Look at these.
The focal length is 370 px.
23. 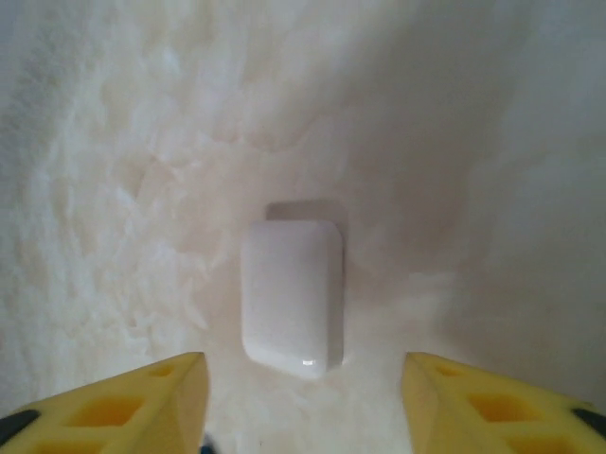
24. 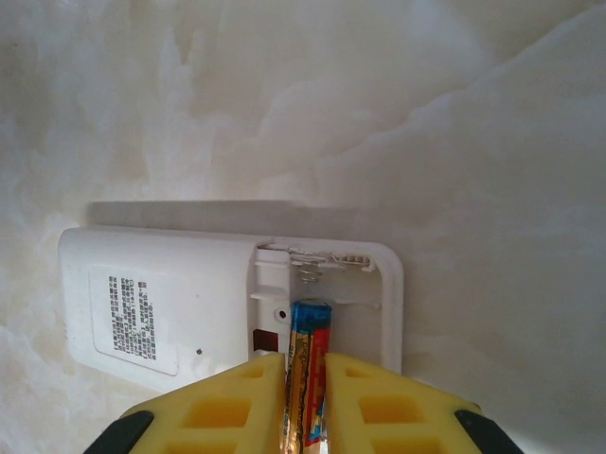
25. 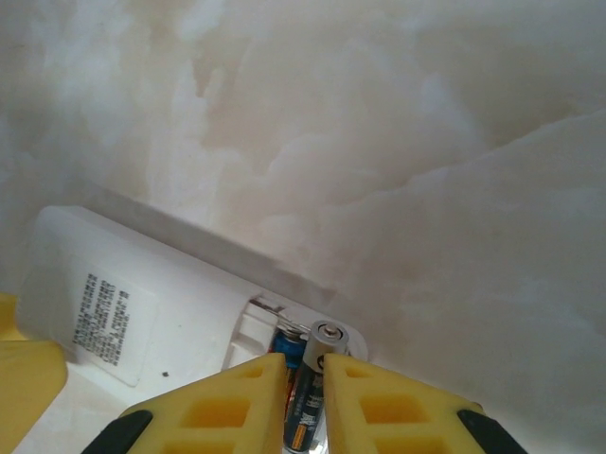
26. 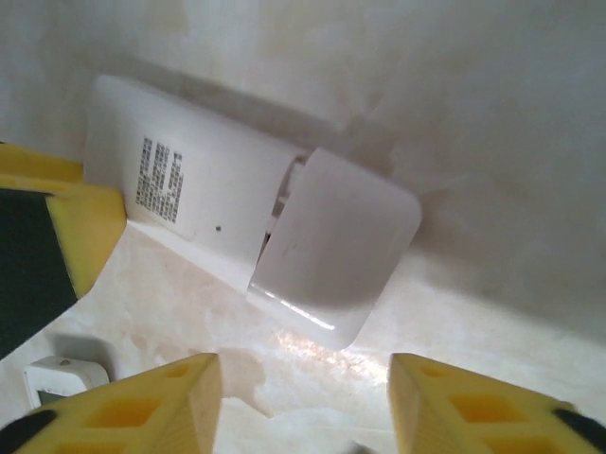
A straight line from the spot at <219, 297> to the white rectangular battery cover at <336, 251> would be 6.5 cm long.
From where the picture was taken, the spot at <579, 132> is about 9.3 cm away.
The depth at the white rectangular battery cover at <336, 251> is 11.1 cm.
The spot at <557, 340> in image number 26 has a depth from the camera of 10.3 cm.
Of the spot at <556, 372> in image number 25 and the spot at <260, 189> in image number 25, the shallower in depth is the spot at <556, 372> in image number 25.
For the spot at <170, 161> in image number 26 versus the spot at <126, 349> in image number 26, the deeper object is the spot at <126, 349> in image number 26.
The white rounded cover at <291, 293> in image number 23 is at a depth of 12.4 cm.
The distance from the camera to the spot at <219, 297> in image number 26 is 15.3 cm.
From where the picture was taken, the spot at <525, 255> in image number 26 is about 10.3 cm away.
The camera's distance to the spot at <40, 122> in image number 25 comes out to 16.2 cm.
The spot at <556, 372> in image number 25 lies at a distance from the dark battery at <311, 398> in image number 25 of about 6.1 cm.
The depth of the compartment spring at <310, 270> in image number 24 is 10.6 cm.
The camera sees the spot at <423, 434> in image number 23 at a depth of 7.9 cm.
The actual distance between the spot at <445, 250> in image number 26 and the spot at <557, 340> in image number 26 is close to 3.9 cm.
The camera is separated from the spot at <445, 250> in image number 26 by 11.2 cm.
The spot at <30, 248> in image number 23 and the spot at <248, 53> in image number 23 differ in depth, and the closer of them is the spot at <248, 53> in image number 23.
